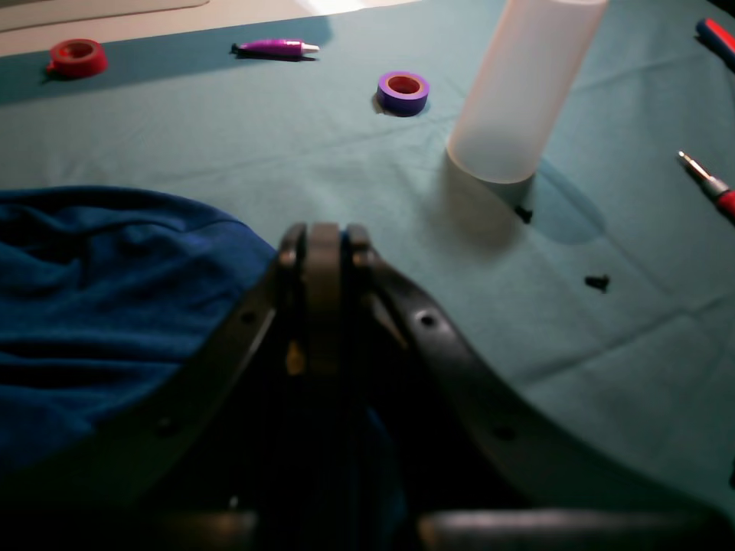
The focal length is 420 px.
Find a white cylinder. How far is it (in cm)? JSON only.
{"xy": [545, 29], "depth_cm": 27.7}
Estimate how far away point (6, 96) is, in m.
0.39
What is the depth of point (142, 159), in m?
0.34
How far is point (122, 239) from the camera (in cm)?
28.0
